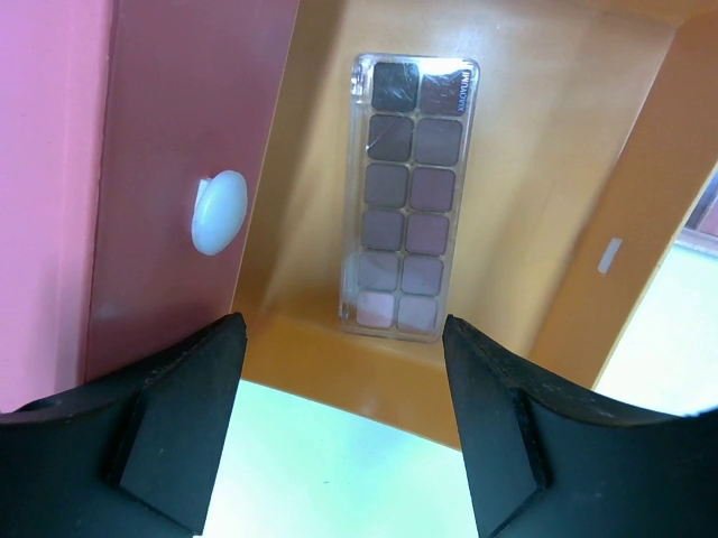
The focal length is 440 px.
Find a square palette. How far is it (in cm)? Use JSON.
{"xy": [412, 101], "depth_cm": 19.4}
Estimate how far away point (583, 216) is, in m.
0.200
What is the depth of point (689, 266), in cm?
19.8
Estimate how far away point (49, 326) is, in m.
0.088
